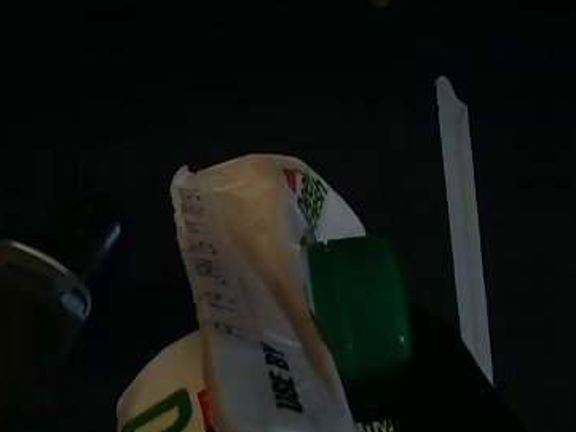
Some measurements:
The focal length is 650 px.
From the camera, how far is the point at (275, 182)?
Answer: about 9.4 centimeters
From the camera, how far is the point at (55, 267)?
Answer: about 31.9 centimeters
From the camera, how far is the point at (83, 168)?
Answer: about 65.4 centimeters
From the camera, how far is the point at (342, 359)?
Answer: about 7.7 centimeters
